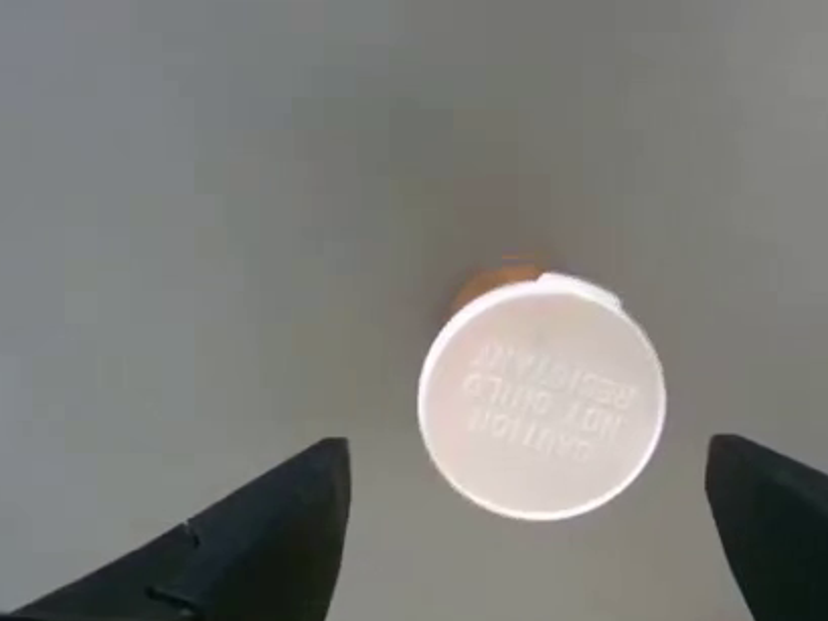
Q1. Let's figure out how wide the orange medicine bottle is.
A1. Somewhere near 4.5 cm.

